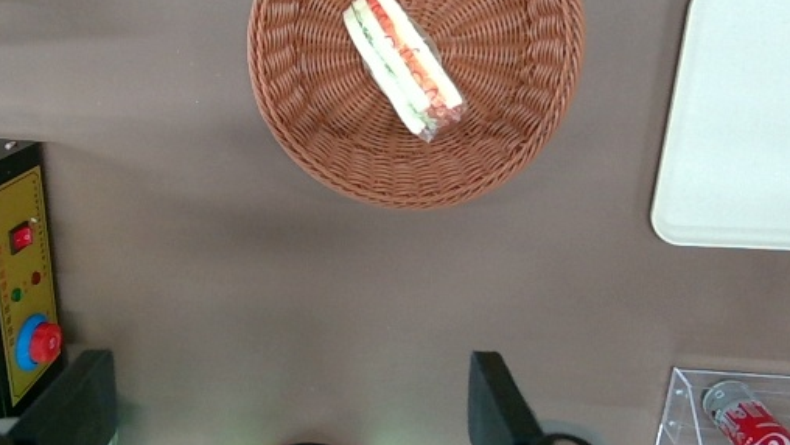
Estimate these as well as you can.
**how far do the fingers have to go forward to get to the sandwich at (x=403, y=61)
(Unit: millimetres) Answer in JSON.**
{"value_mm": 349}

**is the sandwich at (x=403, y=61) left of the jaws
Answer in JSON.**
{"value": false}

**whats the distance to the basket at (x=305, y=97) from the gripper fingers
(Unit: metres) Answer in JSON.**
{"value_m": 0.445}

